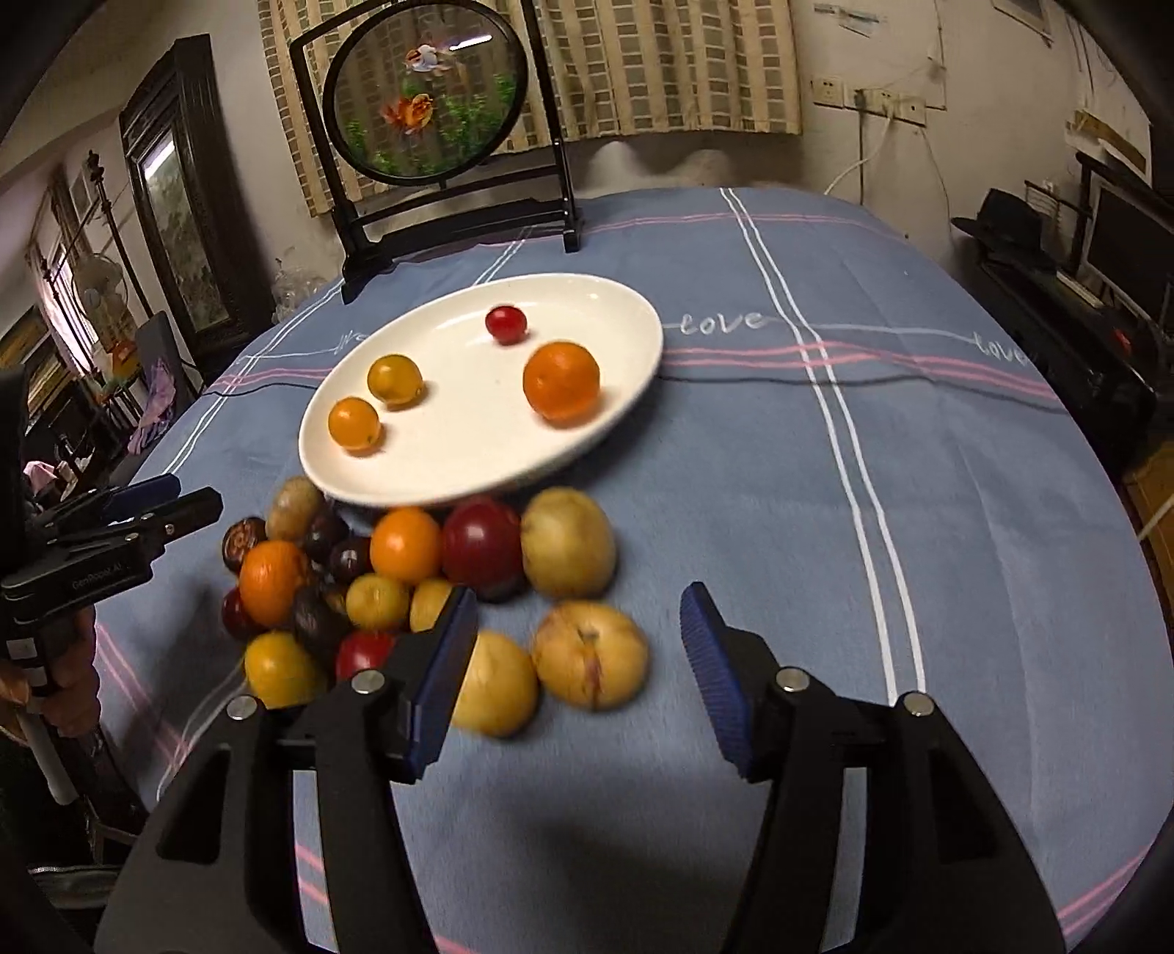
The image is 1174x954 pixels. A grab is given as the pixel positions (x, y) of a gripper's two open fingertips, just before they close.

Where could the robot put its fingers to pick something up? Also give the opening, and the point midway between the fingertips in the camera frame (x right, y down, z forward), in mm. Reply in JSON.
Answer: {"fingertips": [[501, 407], [632, 383]], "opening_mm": 78, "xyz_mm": [-9, -49, 260]}

